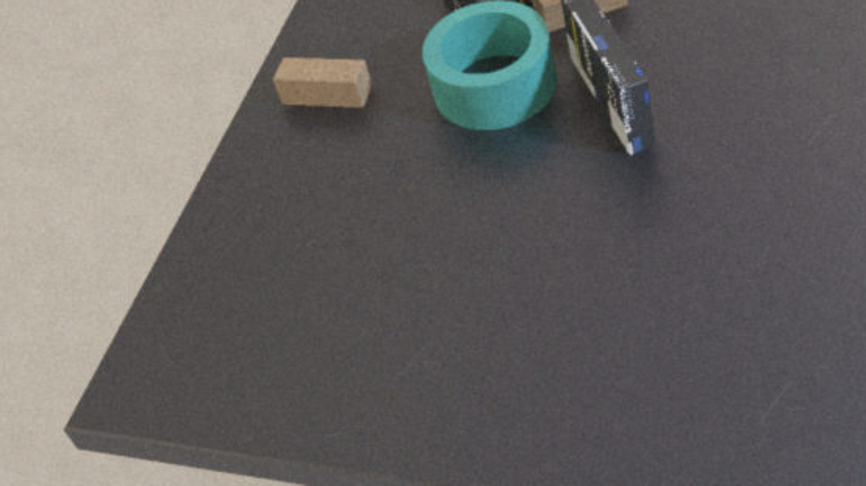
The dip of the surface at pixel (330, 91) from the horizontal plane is 90°.
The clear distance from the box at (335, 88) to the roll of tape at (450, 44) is 5.7cm.
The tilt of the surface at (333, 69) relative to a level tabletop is 0°.
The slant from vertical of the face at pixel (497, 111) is 0°.
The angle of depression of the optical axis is 47°.
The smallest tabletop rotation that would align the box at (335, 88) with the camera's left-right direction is 16°.
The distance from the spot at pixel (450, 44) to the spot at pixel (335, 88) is 10.4cm.
